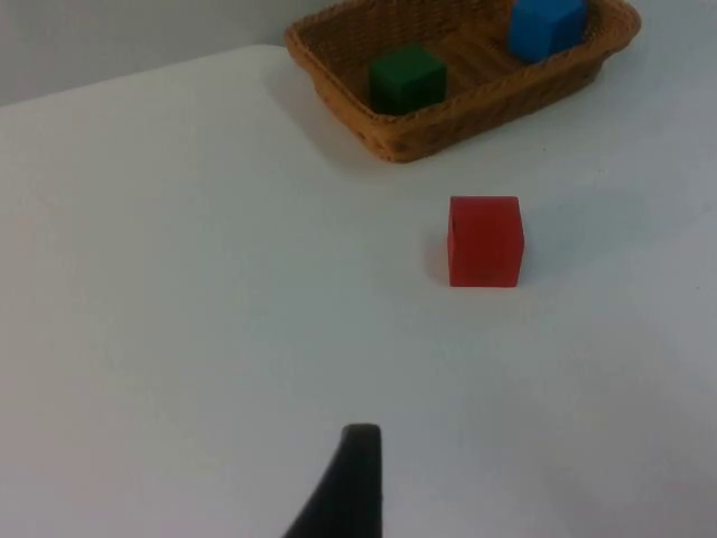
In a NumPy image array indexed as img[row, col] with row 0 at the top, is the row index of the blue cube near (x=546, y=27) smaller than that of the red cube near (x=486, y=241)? yes
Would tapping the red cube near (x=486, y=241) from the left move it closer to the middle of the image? no
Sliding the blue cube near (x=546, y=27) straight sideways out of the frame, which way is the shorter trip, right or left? right
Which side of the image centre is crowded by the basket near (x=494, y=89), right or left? right
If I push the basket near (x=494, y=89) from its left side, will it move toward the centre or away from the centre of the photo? away from the centre
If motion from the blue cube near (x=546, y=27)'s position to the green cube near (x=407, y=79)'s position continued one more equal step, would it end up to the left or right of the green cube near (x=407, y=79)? left
